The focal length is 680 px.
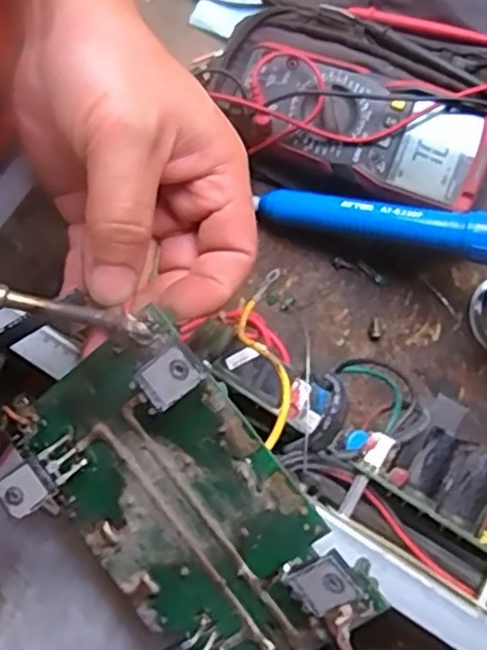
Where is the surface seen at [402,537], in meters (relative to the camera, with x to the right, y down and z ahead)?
(0.066, 0.083, 0.291)

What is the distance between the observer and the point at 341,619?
9.49 inches

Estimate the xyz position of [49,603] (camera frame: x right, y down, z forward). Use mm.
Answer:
(-83, 116, 320)

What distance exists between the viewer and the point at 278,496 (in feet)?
0.79

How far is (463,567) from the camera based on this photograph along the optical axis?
29.2cm

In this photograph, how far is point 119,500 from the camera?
10.28 inches

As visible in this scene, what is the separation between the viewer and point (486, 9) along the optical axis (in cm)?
47.6

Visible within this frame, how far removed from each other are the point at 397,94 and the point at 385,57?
4.9cm

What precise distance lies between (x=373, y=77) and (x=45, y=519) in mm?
346

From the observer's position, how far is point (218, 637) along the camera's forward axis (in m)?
0.26

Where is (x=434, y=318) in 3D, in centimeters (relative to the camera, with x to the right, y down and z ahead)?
(13.8, -0.8, 48.5)

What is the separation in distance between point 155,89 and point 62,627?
23.1 cm

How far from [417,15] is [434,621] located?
0.41 meters

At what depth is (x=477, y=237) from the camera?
0.42 meters

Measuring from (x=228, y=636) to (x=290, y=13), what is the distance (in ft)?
1.41

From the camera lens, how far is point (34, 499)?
25.6 cm

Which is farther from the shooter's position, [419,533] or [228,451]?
[419,533]

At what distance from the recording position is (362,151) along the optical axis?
1.489 feet

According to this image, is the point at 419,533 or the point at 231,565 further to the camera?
the point at 419,533

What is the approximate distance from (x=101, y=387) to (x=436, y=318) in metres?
0.30
